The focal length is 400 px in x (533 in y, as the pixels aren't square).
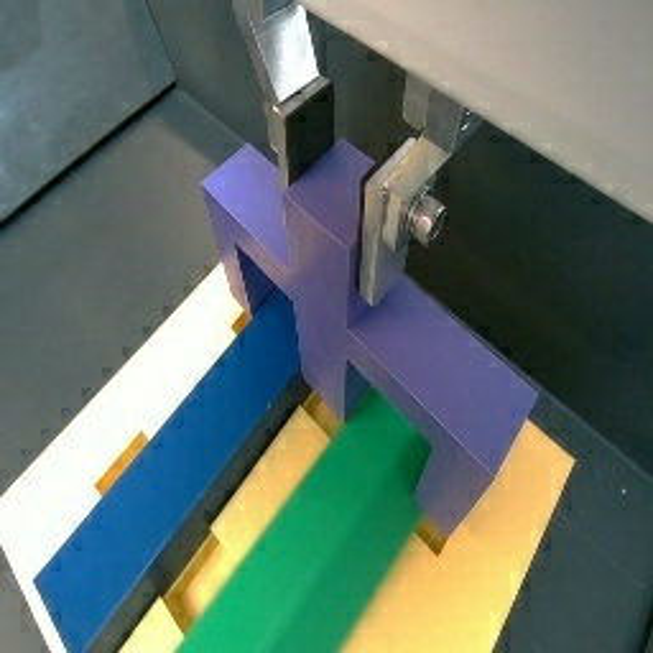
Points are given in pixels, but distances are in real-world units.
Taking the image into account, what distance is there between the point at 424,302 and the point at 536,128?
0.098m

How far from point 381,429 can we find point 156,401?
0.447 feet

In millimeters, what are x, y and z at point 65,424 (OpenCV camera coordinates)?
(-190, 55, 295)

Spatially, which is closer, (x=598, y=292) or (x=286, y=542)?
(x=286, y=542)

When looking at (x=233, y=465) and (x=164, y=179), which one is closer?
(x=233, y=465)

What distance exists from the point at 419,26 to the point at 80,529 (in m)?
0.207

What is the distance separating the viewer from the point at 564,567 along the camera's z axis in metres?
0.243

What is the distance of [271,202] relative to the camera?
190 mm

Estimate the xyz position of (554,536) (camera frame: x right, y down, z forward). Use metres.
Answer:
(0.149, 0.100, 0.250)

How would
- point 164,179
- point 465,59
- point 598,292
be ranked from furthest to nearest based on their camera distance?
point 164,179 → point 598,292 → point 465,59

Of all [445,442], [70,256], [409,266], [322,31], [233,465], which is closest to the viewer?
[445,442]

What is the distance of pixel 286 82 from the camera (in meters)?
0.131

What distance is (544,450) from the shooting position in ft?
0.714

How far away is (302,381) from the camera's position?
22.7 cm

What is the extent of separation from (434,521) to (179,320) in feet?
0.590

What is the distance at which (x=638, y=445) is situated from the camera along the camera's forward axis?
0.843 ft

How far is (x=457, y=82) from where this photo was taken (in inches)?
2.81

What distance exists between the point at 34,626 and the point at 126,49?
40.7 centimetres

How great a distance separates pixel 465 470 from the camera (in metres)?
0.142

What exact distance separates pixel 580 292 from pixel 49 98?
1.574ft

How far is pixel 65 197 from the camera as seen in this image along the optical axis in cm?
39.2

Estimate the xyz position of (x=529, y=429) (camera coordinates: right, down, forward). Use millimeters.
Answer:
(118, 44, 223)

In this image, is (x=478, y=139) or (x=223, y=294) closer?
(x=478, y=139)
